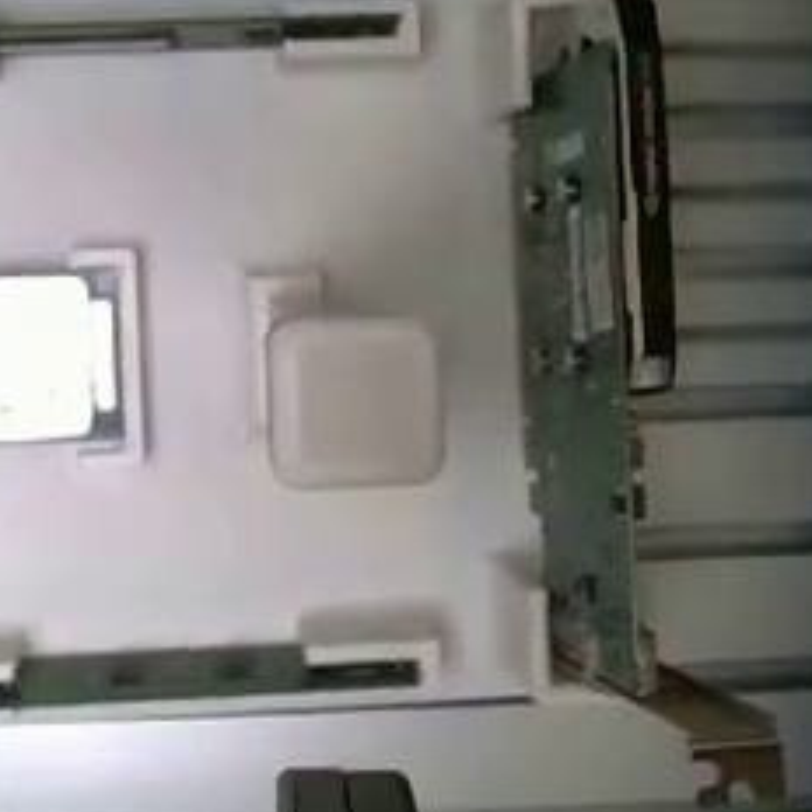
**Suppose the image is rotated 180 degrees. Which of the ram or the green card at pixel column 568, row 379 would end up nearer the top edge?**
The ram

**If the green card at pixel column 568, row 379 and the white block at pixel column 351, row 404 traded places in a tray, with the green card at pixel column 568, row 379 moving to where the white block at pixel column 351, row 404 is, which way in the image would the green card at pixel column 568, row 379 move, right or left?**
Left

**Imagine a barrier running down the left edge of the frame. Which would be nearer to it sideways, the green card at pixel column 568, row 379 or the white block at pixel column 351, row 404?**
The white block

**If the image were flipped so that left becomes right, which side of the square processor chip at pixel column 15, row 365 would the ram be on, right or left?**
Left

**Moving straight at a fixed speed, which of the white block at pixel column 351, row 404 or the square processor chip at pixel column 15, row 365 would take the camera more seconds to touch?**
The square processor chip

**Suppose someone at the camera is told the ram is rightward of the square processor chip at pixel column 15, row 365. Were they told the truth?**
Yes

